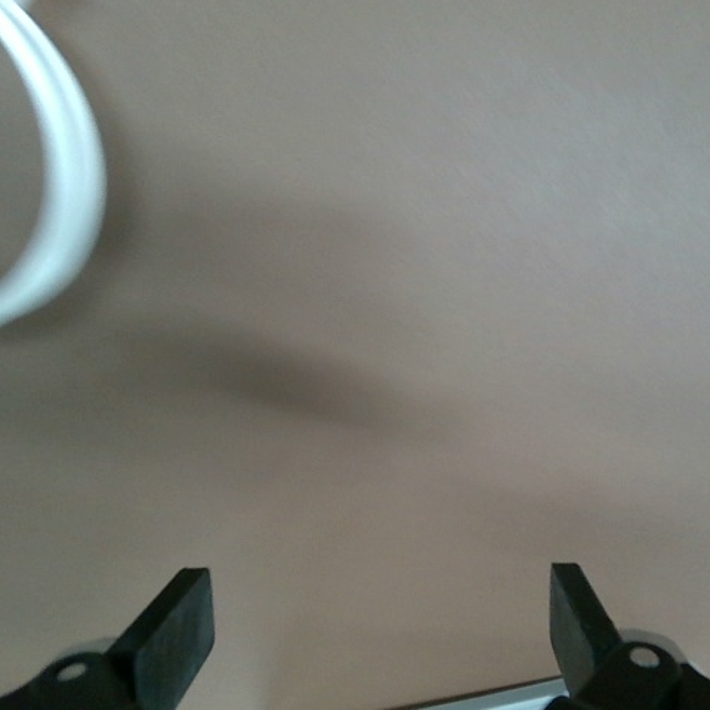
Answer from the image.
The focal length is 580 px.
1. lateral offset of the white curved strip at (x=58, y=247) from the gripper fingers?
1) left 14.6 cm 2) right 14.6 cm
1
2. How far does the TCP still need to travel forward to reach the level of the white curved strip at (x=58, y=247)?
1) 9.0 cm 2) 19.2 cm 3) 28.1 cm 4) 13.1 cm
1
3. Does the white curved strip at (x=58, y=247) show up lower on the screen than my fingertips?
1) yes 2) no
2
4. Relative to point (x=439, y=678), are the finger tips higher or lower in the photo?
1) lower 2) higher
2
